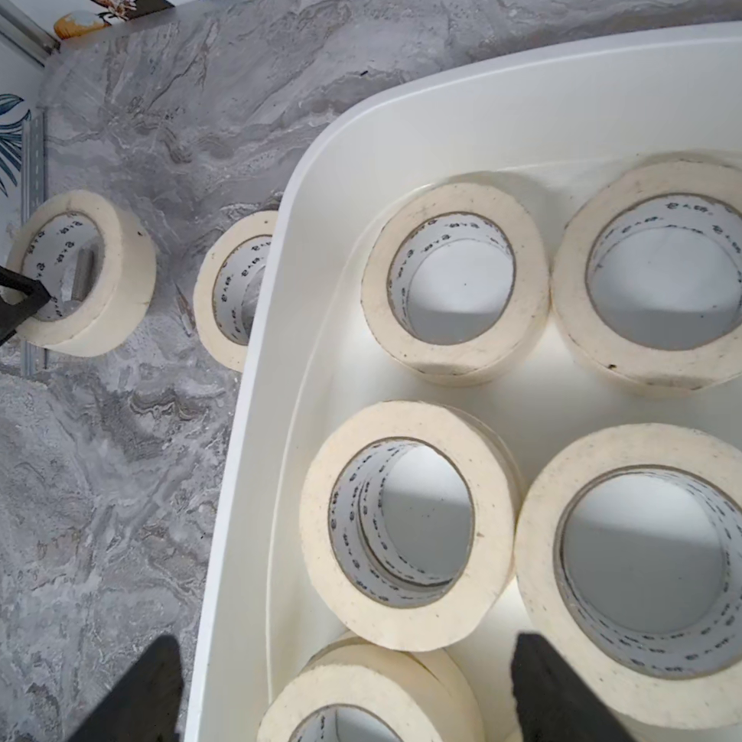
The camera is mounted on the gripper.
1. If air were blown at the roll beneath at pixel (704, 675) from the outside inward toward the photo's middle, which way would the roll beneath be pushed, left or right?
left
2. If I nudge the roll beneath horizontally to increase its separation from the gripper, does it move right or left?
right
3. Picture a shutter sliding up over the image from the bottom. Which gets covered first: the top roll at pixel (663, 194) or the roll beneath?
the roll beneath
